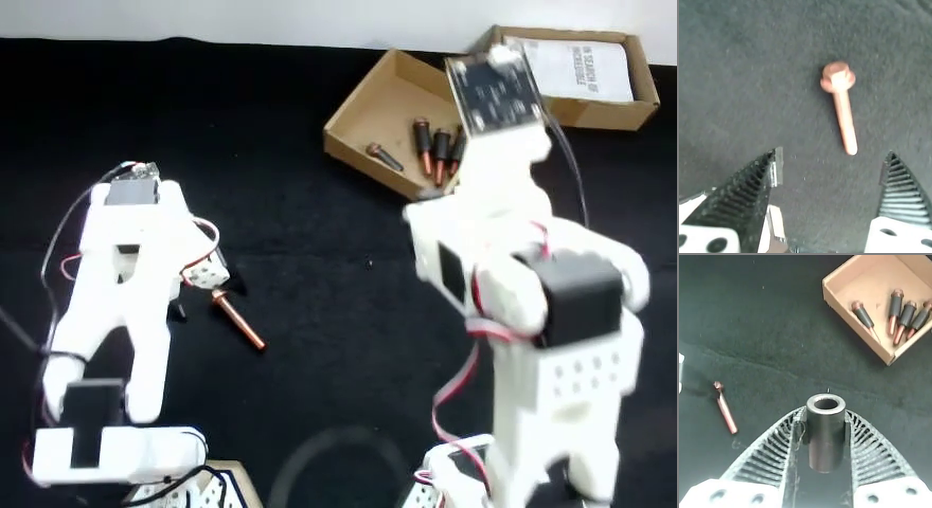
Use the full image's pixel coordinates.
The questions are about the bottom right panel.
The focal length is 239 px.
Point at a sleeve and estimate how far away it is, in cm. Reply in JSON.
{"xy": [826, 439], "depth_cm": 12.1}
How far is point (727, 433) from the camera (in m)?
0.34
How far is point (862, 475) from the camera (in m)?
0.09
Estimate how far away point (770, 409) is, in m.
0.35
